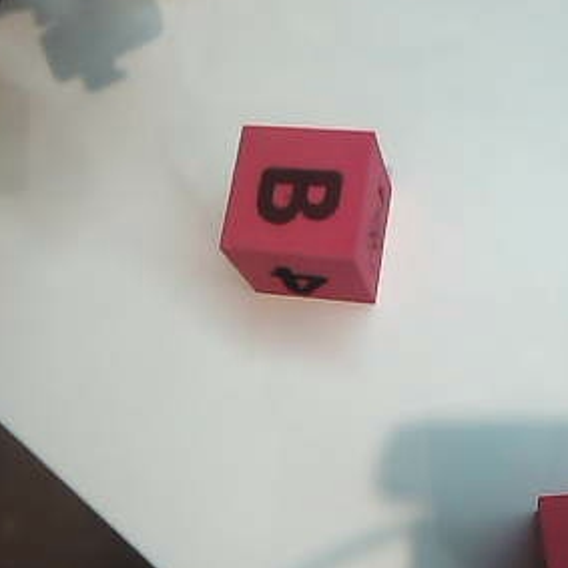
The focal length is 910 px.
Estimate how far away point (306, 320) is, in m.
0.369
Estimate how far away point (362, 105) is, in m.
0.391
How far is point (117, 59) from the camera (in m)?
0.424
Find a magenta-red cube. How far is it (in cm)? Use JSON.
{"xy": [306, 223], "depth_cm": 32.5}
